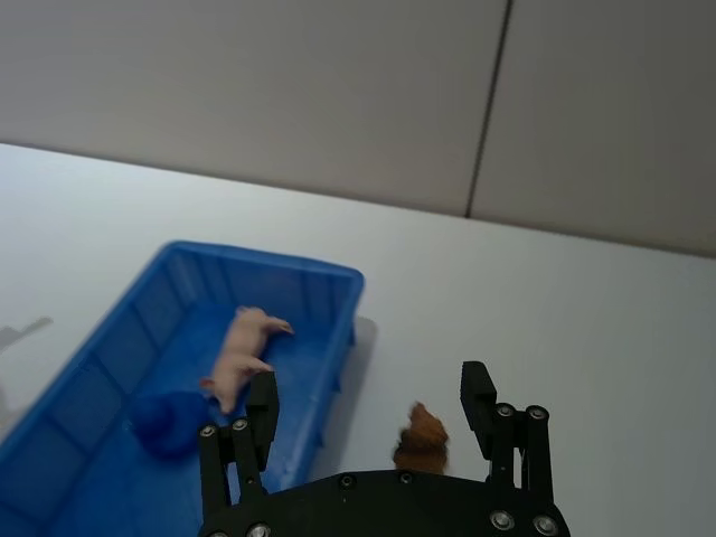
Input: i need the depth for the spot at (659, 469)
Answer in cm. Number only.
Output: 30.7
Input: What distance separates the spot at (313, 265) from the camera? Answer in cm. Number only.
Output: 35.5
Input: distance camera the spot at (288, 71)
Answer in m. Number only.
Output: 0.456
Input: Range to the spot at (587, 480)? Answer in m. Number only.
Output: 0.304
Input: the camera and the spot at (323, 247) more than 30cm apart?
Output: Yes
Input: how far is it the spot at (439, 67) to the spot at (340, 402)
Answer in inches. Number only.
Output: 12.3
